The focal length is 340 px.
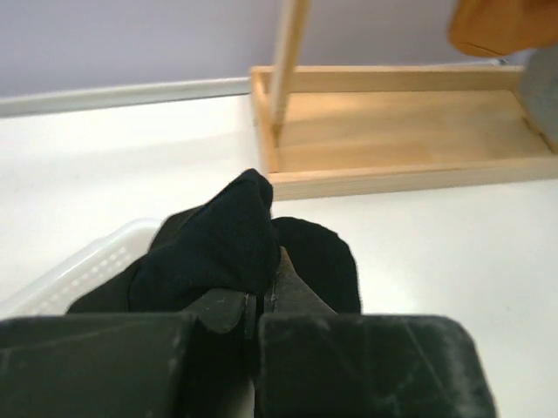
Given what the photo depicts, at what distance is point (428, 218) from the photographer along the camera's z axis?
52.8 cm

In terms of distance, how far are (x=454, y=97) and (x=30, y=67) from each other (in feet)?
2.429

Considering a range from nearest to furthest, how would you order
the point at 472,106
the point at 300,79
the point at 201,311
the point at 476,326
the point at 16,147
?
the point at 201,311, the point at 476,326, the point at 16,147, the point at 300,79, the point at 472,106

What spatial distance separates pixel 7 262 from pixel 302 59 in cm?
55.0

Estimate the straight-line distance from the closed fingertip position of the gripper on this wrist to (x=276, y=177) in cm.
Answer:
32.4

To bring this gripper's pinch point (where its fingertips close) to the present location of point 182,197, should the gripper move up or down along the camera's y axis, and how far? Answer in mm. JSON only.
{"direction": "up", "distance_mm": 40}

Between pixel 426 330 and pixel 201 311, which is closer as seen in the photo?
pixel 426 330

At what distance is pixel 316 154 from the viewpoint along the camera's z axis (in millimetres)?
552

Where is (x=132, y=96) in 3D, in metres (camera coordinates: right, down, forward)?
(-0.248, -0.197, 0.566)

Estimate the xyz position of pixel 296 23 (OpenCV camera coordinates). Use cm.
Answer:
(1.6, -20.2, 35.8)

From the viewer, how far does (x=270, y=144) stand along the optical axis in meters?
0.493

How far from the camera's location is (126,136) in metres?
0.524

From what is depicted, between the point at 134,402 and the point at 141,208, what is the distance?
1.560 feet

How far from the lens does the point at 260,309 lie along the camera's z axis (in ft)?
0.267

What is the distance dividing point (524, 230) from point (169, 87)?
63.3 cm

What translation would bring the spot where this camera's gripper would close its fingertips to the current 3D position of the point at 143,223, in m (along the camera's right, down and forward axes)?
(-0.136, -0.007, 0.199)

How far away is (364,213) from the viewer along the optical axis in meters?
0.516

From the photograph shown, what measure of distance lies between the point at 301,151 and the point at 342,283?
407 mm

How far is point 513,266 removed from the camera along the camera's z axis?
0.507m

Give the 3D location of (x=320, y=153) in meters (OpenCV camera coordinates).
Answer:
(0.063, -0.098, 0.554)

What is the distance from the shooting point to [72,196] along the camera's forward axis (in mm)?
463

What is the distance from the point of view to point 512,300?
479 millimetres

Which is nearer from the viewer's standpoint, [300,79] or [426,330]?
[426,330]

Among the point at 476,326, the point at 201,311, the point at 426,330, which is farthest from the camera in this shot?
the point at 476,326

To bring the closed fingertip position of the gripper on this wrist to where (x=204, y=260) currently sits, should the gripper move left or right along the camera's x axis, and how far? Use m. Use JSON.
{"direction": "left", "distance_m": 0.020}

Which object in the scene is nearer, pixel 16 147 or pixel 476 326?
pixel 476 326

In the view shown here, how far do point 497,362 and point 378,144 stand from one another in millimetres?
361
